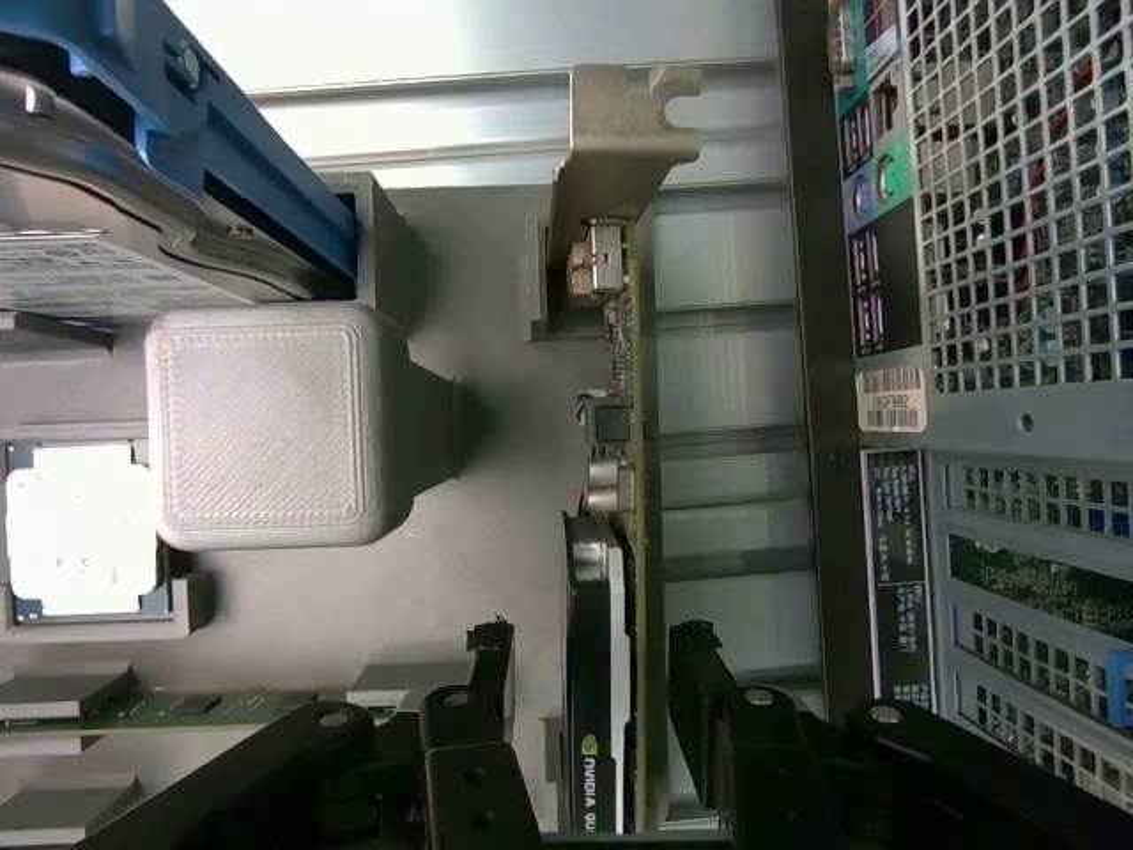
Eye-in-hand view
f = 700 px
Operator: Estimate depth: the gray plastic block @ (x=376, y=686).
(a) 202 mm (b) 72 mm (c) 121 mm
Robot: a
